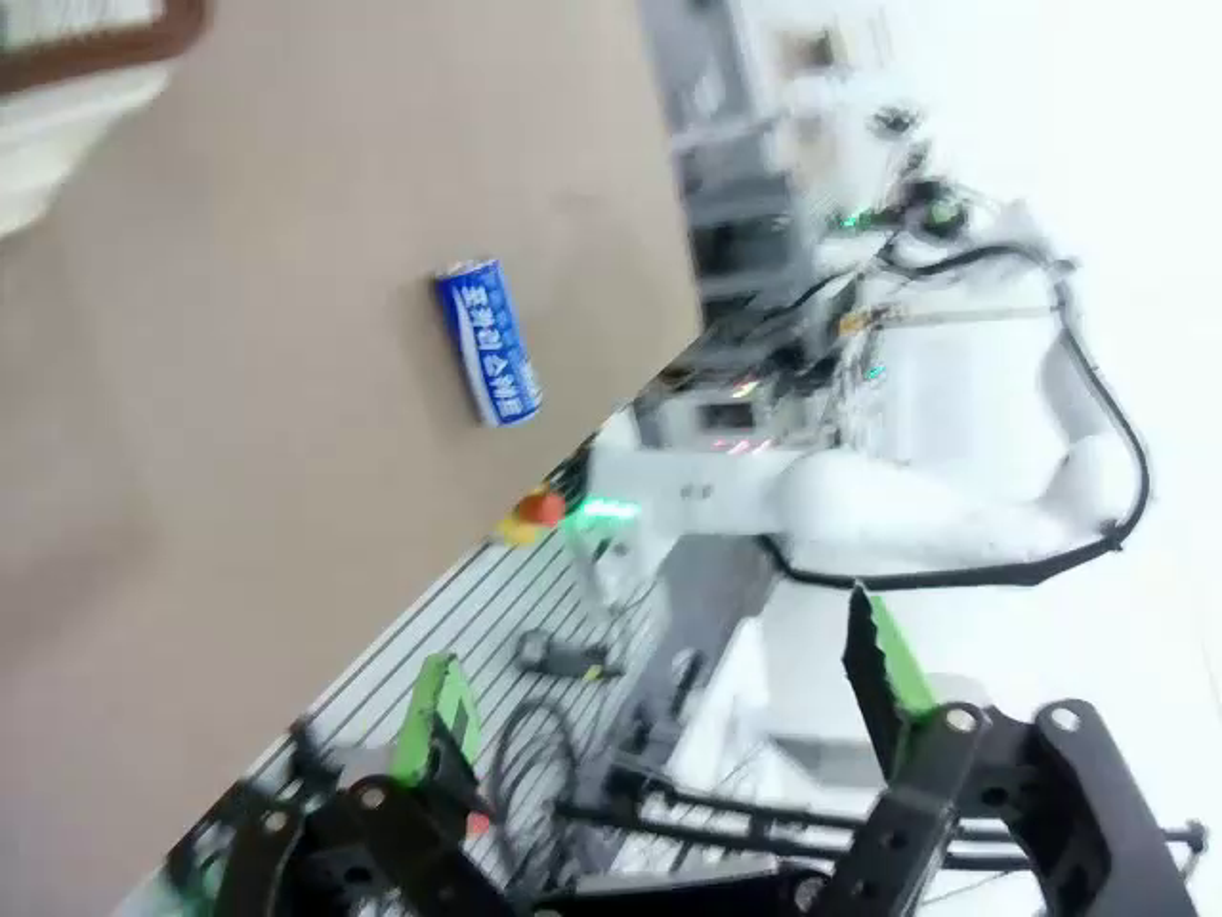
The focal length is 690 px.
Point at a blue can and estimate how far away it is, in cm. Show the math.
Pixel: (491, 342)
Edge pixels: (464, 266), (514, 425)
Apparent span = √((514 − 464)² + (425 − 266)²) = 167 px
Real span ≈ 13.3 cm
Depth = focal length × real span / apparent span = 690 × 13.3 / 167 = 55.0 cm
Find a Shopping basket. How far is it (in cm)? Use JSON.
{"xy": [67, 115], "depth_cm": 14.6}
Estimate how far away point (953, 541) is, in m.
0.711
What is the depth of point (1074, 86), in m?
2.673
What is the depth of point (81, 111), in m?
0.150
